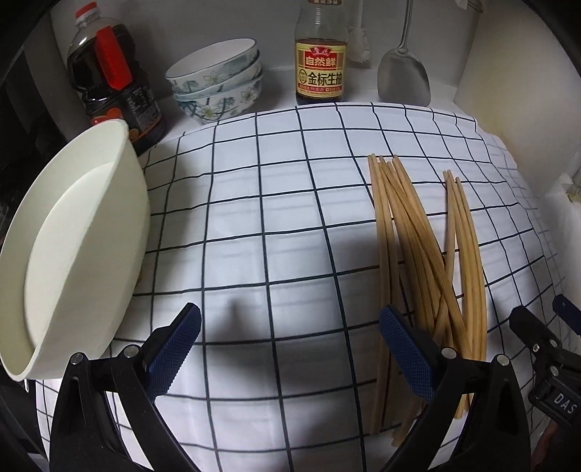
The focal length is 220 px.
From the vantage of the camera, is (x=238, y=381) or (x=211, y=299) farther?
(x=211, y=299)

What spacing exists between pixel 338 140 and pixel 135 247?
0.703 feet

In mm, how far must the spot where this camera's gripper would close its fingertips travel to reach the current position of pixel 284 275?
27

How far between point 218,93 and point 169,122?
14.8 cm

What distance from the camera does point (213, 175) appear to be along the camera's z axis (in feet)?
0.67

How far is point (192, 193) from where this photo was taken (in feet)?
0.64

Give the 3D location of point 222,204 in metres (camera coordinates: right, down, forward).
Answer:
(-0.060, -0.033, 0.186)

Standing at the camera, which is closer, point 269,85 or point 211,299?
point 211,299

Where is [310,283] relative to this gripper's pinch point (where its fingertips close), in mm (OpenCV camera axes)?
(14, -7, 20)

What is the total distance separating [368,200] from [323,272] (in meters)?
0.08

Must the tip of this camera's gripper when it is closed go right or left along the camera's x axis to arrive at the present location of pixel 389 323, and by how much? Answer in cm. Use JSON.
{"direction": "right", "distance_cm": 4.8}

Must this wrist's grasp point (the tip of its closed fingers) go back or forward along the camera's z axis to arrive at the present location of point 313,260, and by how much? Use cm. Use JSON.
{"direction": "forward", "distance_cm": 2.8}

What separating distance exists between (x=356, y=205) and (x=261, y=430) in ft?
0.60

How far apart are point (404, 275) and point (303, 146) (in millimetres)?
154

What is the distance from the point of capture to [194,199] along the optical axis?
0.627ft

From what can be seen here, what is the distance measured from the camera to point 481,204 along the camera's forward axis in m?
0.18

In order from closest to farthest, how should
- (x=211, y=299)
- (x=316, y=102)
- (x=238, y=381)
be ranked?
(x=238, y=381)
(x=211, y=299)
(x=316, y=102)

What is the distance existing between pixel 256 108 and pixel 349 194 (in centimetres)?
19.2

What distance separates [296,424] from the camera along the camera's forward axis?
0.343ft

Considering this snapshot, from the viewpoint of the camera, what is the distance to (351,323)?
0.14 meters

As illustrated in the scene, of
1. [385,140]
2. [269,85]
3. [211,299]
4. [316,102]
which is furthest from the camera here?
[269,85]

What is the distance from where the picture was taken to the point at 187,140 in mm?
219

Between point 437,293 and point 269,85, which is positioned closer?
point 437,293

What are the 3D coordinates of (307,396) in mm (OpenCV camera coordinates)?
(10, 95, 114)

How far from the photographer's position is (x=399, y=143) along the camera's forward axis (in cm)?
21.6

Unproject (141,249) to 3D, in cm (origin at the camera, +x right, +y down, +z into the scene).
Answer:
(-11.8, 0.6, 14.8)

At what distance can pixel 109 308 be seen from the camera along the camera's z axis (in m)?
0.11
